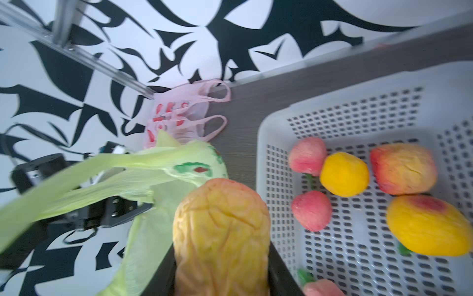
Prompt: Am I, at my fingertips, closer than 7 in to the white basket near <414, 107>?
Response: No

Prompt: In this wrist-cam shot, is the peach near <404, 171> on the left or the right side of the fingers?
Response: Right

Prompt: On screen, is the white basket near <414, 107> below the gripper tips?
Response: No

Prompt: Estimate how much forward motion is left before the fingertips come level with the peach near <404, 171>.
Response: 4.4 in

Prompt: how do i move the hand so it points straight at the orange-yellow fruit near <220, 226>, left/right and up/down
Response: 0.1 in left / 1.0 in up

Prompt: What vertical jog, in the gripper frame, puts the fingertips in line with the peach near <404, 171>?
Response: 1.0 in down

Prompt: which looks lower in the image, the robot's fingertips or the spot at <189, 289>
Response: The spot at <189, 289>

